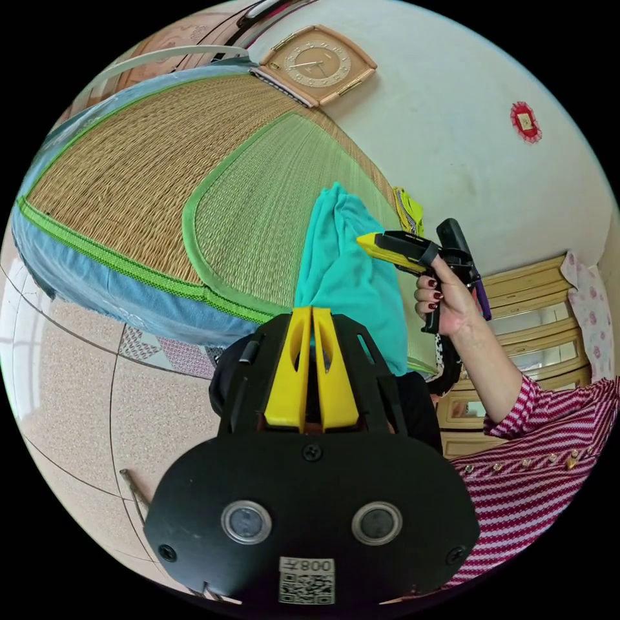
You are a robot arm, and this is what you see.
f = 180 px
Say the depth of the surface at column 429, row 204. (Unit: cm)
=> Roughly 84.4 centimeters.
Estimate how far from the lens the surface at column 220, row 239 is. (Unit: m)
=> Roughly 0.173 meters.
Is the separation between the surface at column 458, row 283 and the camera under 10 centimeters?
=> Nope.
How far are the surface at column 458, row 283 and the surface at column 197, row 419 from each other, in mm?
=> Roughly 824 millimeters.
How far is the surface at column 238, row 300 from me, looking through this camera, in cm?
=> Roughly 17.7 centimeters.
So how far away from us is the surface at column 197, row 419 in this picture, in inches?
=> Roughly 20.7 inches.
